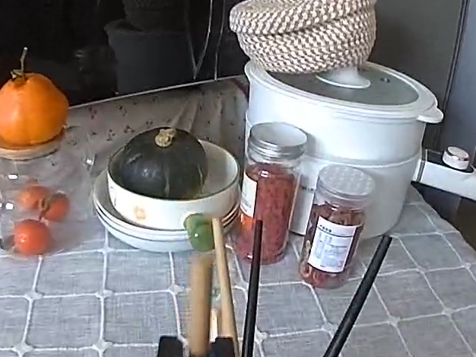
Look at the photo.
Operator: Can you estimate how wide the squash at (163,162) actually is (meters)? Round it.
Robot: About 0.10m.
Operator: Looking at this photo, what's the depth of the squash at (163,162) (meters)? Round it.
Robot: Around 0.50m.
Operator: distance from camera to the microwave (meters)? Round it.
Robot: Close to 0.52m.
